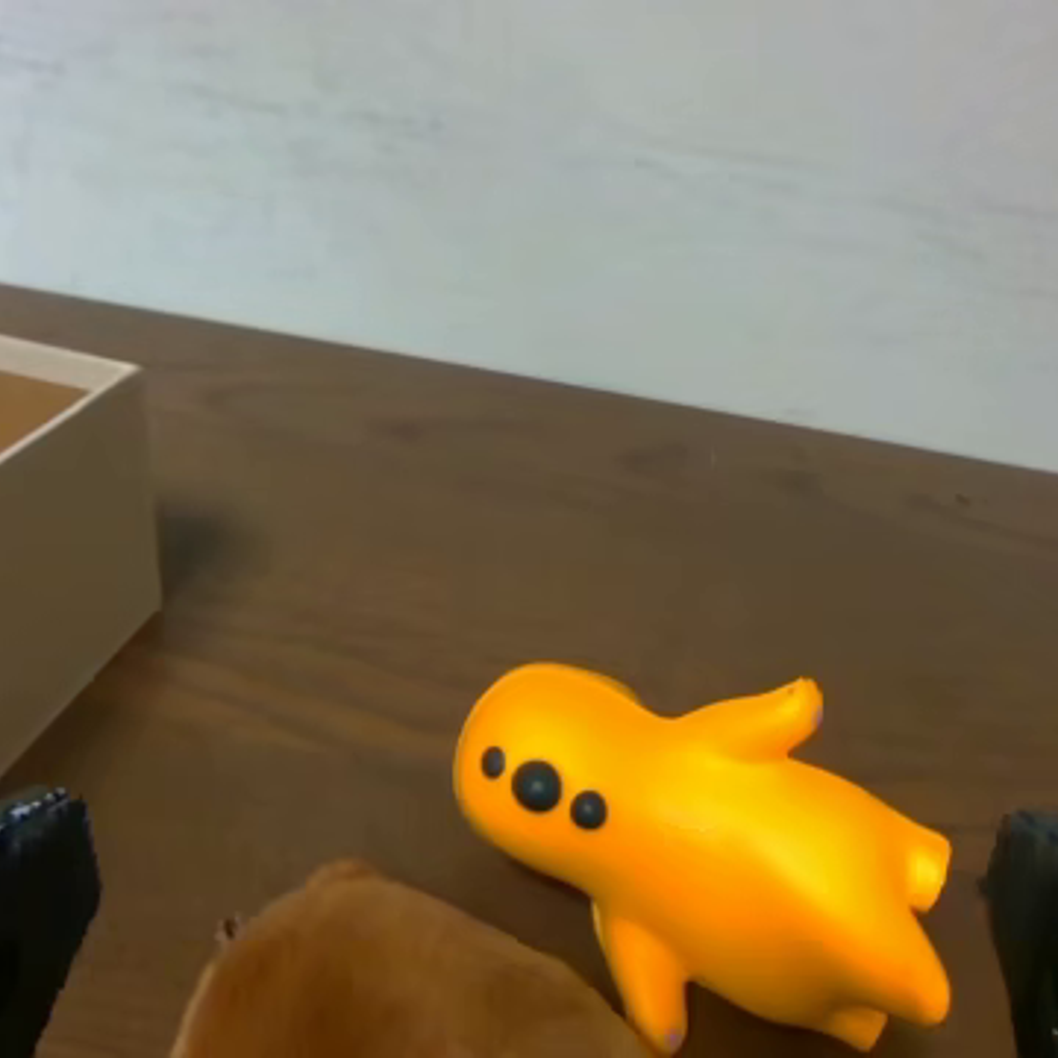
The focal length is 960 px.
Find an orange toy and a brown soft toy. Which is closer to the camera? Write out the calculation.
Orange toy: at (759, 877), depth: about 23.5 cm
Brown soft toy: at (360, 974), depth: about 19.5 cm
Compare the depths: 19.5 < 23.5
Closer: brown soft toy
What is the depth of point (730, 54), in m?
0.510
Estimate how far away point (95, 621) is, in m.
0.336
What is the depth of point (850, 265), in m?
0.559
